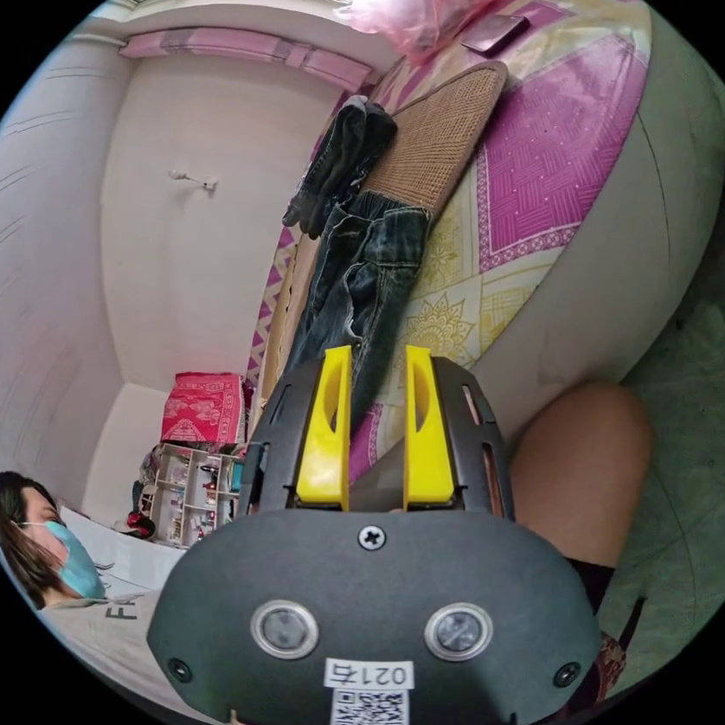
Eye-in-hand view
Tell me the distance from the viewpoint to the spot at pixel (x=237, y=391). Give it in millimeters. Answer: approx. 2956 millimeters
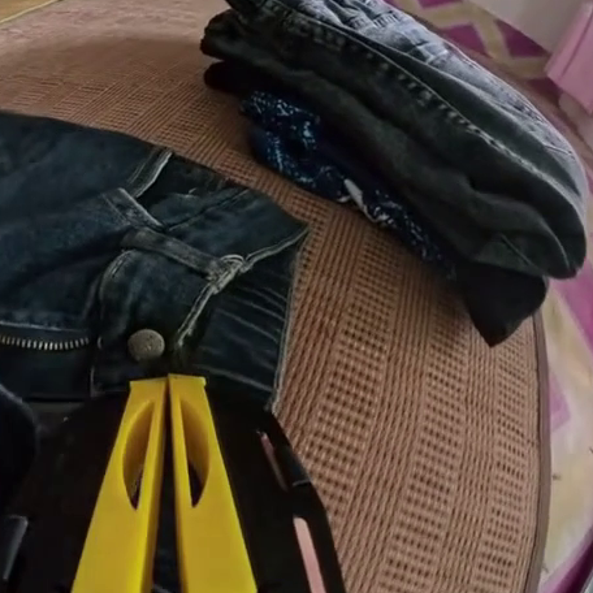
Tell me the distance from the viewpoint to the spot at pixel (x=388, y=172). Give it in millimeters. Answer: approx. 322 millimeters
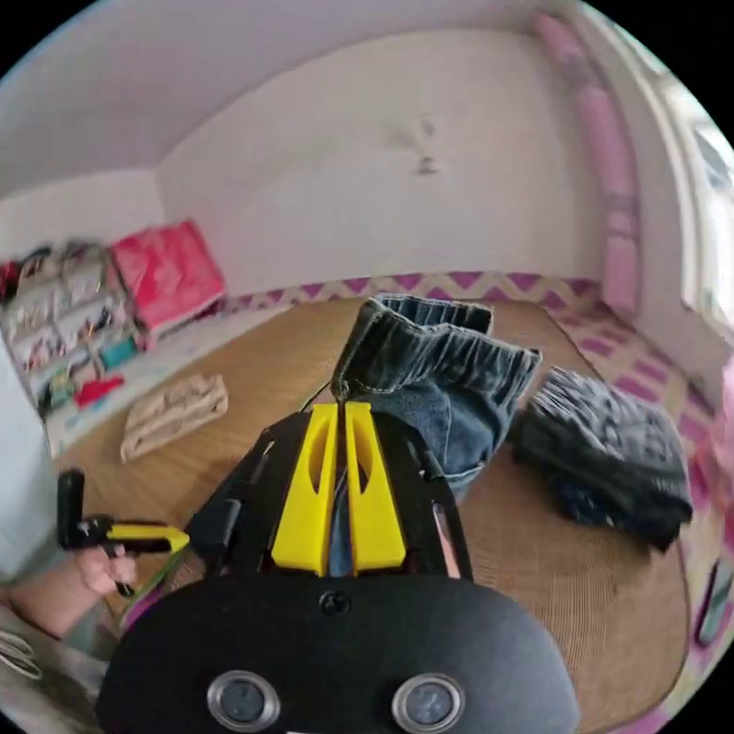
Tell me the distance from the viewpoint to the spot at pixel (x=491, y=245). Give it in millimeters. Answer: approx. 1595 millimeters
